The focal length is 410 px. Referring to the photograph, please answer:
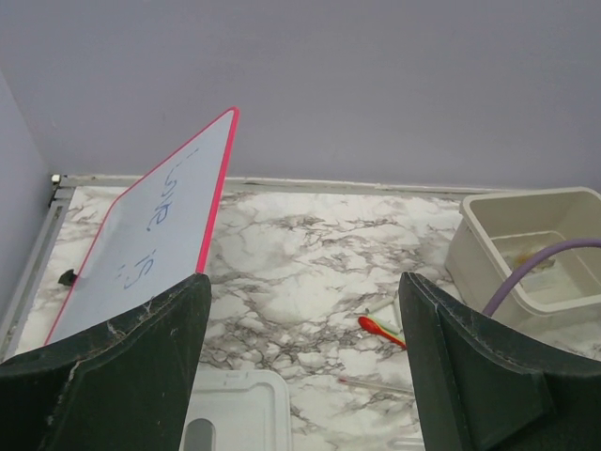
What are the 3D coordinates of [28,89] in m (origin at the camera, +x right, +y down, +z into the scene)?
(-0.409, -0.205, 0.638)

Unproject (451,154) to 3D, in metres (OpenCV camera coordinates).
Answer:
(0.308, -0.145, 0.810)

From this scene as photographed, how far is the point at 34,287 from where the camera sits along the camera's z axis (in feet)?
1.985

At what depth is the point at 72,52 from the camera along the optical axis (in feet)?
1.973

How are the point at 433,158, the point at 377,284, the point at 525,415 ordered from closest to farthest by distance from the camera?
the point at 525,415 → the point at 377,284 → the point at 433,158

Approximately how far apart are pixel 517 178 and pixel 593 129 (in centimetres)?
17.1

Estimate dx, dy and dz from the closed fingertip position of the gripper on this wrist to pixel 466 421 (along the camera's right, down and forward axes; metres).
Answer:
(0.032, 0.020, -0.068)

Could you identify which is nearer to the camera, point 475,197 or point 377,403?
point 377,403

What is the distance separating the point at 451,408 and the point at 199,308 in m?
0.083

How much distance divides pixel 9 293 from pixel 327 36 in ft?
1.964

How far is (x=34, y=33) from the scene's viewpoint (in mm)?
577

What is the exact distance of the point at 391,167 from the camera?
823 mm

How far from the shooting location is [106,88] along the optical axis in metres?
0.646

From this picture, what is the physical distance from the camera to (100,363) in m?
0.075

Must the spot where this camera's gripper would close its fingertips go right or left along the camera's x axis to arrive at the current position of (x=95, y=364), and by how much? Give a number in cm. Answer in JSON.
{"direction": "left", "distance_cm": 3.9}

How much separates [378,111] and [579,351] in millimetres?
526

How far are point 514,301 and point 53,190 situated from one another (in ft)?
2.554

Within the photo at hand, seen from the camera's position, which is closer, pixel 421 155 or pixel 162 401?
pixel 162 401

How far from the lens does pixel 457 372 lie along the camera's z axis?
0.086 metres

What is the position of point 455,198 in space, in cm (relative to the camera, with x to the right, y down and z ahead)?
(33.1, -5.7, 84.2)

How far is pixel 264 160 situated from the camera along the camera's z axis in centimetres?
78.0

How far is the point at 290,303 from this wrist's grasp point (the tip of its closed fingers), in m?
0.489

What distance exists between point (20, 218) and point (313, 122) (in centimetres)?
49.1

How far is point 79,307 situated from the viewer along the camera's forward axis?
521 millimetres

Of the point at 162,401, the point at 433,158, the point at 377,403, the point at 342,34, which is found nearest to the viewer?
the point at 162,401

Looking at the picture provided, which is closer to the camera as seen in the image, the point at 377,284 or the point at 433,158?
the point at 377,284

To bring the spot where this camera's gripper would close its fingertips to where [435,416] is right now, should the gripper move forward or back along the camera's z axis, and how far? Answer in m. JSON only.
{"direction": "back", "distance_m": 0.047}
